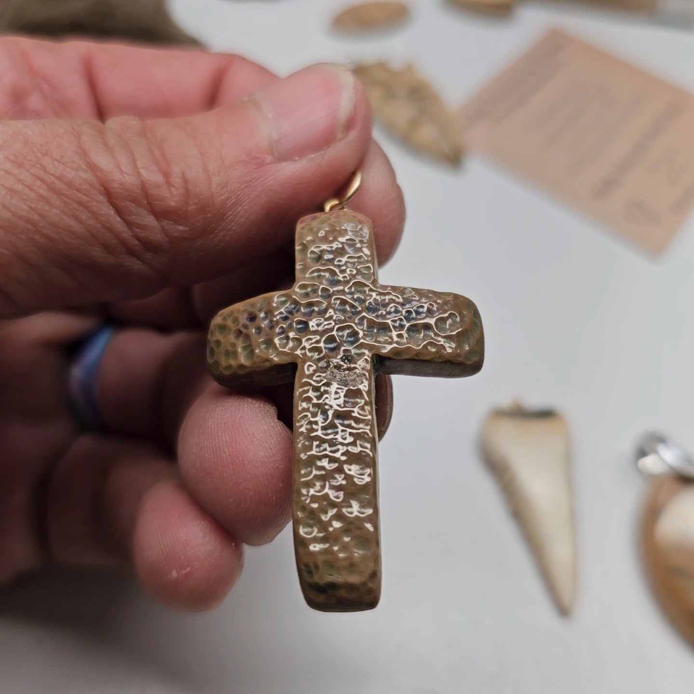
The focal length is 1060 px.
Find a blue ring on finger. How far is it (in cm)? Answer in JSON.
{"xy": [87, 378], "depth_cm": 20.5}
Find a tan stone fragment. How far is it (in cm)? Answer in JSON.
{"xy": [411, 110], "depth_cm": 25.6}
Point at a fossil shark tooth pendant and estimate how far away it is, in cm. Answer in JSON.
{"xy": [536, 488], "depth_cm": 19.6}
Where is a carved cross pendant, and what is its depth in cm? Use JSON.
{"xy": [341, 387], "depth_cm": 14.3}
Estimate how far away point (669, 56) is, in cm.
27.3
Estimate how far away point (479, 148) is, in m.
0.254
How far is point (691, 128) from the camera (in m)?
0.255
